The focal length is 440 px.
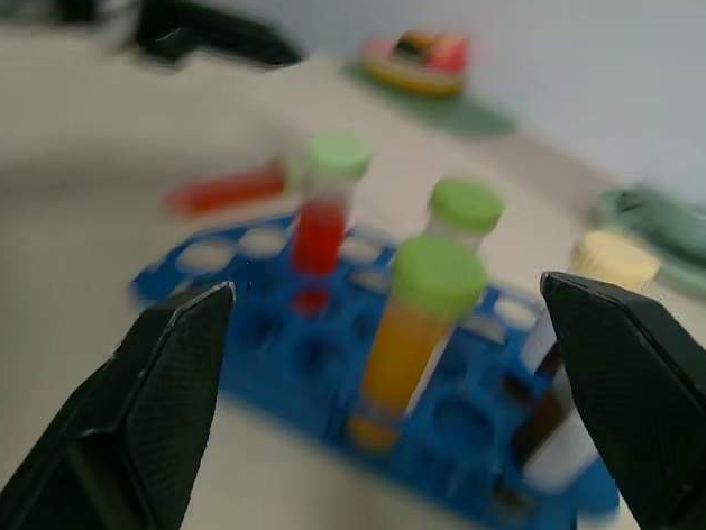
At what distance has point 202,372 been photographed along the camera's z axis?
0.080 meters

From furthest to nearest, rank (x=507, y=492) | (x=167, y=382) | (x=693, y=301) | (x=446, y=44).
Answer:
(x=446, y=44) > (x=693, y=301) > (x=507, y=492) > (x=167, y=382)

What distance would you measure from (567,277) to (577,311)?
0.034 ft

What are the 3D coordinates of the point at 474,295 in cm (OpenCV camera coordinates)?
(4.2, 1.1, 15.6)

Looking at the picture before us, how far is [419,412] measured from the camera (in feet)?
0.644

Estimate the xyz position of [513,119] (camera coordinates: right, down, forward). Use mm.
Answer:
(255, -231, 701)

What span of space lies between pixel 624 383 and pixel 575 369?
1.6 cm

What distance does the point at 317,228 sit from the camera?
234 millimetres

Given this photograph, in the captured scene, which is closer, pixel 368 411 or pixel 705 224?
pixel 368 411

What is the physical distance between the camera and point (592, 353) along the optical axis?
3.23 inches

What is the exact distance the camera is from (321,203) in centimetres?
22.4

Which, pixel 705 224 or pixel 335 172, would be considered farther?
pixel 705 224

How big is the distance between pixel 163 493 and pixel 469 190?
190mm

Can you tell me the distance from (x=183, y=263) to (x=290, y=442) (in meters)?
0.113

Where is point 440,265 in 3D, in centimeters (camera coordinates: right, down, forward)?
(3.2, 0.0, 16.1)

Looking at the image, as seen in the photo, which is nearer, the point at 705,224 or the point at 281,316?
the point at 281,316

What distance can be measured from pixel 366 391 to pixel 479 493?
6.8cm

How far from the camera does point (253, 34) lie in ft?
0.879

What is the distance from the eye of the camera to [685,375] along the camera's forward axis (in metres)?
0.061

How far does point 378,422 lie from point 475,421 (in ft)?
0.153

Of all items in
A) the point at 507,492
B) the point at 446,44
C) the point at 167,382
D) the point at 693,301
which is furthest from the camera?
the point at 446,44

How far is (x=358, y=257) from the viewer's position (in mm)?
284

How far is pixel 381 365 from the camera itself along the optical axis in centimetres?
18.3
